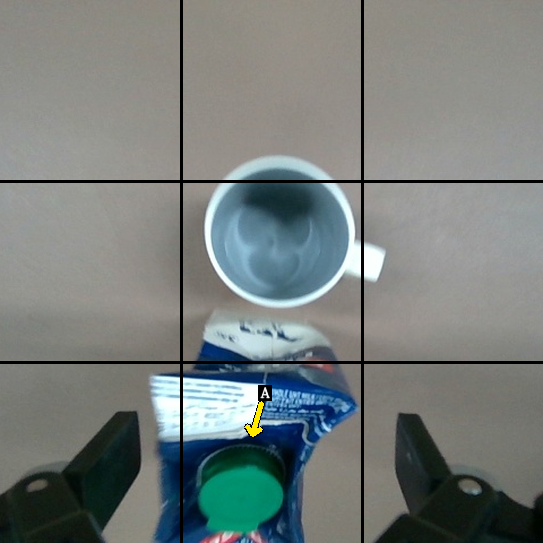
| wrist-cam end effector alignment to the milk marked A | 0.6cm to the left, 0.1cm up |
